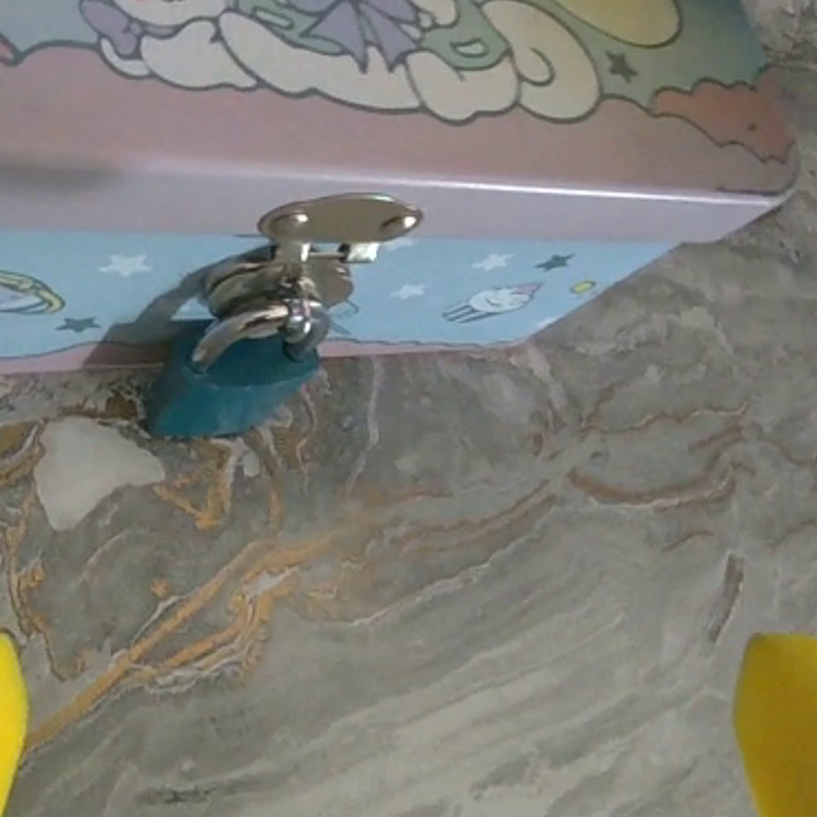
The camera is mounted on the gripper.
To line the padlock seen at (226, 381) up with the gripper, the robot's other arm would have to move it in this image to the right.
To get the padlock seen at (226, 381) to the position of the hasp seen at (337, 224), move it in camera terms 2 centimetres right, 2 centimetres up and 3 centimetres back.
